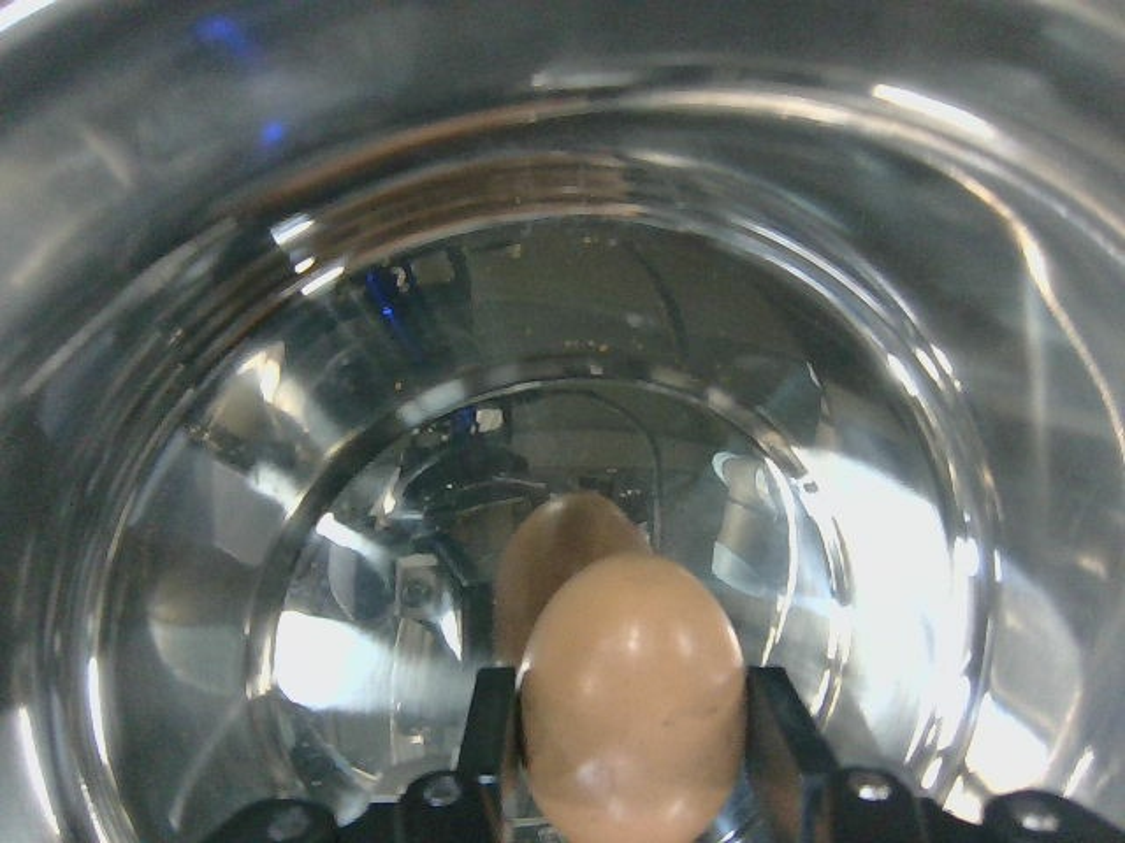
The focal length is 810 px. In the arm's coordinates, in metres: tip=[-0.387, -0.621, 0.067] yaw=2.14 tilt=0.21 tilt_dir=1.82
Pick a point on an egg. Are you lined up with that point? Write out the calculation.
Egg: pixel (630, 671)
Going straight down, the gripper lands at: (630, 715)
Error right in the picture ≈ -0.007 m
Error up in the picture ≈ 0.021 m
Picture right, in the arm's axes = (cos(yaw), sin(yaw)) = (cos(2.14), sin(2.14)) = (-0.539, 0.842)
Picture up, in the arm's axes = (-sin(yaw), cos(yaw)) = (-0.842, -0.539)
Move = error right * picture right + error up * picture up = -0.007 * (-0.539, 0.842) + 0.021 * (-0.842, -0.539) = (-0.014, -0.017) m
Target = tip + move = (-0.387, -0.621) + (-0.014, -0.017) = (-0.401, -0.638) m
Length of the move = sqrt((-0.014)^2 + (-0.017)^2) = 0.022 m
Lined up (within 0.02 m)? 0.022 >= 0.02, so no
